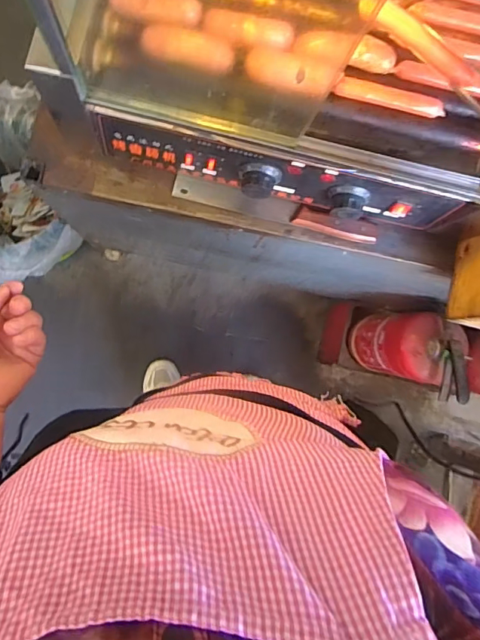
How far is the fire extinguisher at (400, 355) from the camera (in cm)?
98.8
